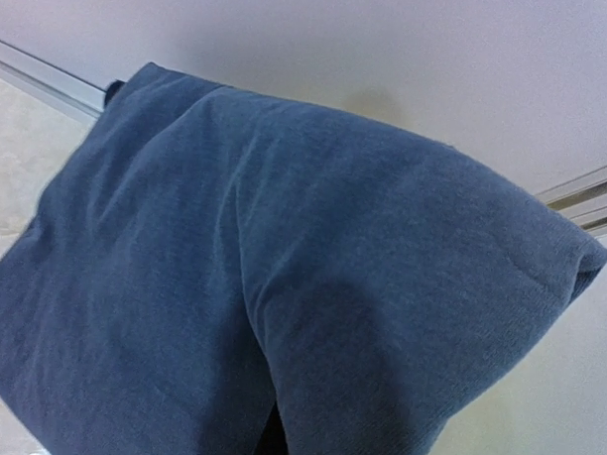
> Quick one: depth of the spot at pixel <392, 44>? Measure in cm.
Approximately 14.9 cm.
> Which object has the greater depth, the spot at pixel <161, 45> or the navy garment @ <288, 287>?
Looks like the spot at pixel <161, 45>.
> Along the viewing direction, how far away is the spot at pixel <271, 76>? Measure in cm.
It's 19.9 cm away.
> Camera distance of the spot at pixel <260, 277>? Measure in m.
The spot at pixel <260, 277> sits about 0.091 m away.
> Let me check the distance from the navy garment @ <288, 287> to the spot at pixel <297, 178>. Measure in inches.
It's about 1.2 in.
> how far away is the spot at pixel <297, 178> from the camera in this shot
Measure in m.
Depth: 0.095 m.
